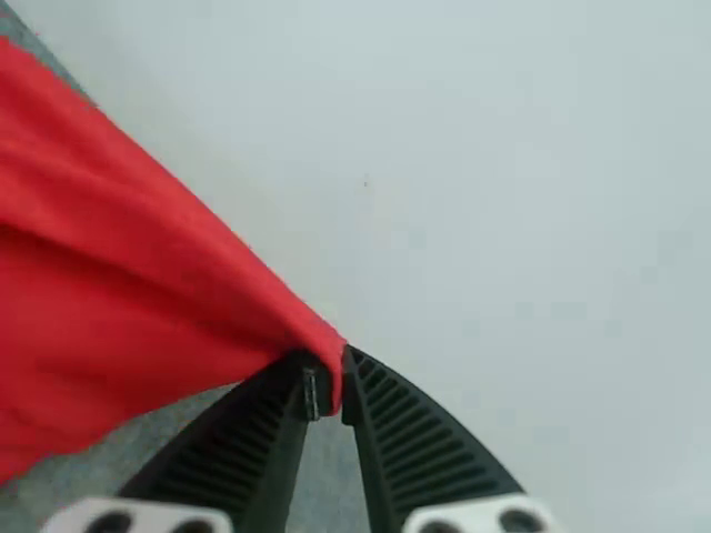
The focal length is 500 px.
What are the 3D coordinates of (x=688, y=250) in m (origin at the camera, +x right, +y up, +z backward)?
(0.226, 0.012, -0.353)

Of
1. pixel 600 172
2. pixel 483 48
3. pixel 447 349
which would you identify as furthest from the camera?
pixel 447 349

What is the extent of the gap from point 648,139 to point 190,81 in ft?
0.973

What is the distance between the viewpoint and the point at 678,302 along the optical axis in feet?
1.243

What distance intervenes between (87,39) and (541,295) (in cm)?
36.9

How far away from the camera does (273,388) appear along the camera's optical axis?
4.31 inches

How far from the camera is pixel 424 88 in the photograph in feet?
1.030

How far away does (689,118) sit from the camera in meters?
0.302

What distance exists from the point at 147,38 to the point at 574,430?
48.1 cm

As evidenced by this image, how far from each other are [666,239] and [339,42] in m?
0.258

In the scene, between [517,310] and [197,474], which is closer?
[197,474]

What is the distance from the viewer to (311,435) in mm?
409

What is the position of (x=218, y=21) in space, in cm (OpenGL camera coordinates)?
(-9.1, 15.1, -30.9)

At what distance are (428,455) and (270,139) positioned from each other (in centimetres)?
30.0

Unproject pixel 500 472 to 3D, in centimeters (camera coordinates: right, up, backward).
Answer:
(2.3, -3.5, -8.6)

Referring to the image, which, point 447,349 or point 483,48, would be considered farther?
point 447,349

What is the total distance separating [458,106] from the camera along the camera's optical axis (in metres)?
0.318

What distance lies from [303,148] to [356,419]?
0.274 m

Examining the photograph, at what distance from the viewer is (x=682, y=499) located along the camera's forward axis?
1.674 feet

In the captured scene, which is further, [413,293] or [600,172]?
[413,293]

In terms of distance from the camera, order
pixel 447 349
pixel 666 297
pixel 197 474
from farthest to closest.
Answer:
pixel 447 349 > pixel 666 297 > pixel 197 474

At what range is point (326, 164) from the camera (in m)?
0.356

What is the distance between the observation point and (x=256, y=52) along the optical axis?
12.45 inches
